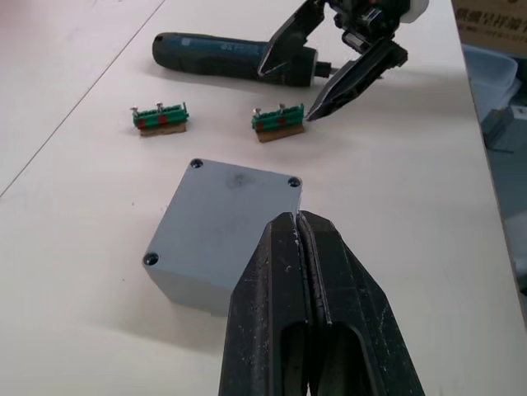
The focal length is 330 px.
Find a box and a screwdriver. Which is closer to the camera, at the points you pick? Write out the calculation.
Box: at (491, 24), depth: about 99.3 cm
Screwdriver: at (196, 54), depth: about 31.5 cm
Compare the depths: 31.5 < 99.3
Answer: screwdriver
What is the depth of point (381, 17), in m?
0.238
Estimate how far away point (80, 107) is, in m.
0.327
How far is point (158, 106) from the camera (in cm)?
28.5
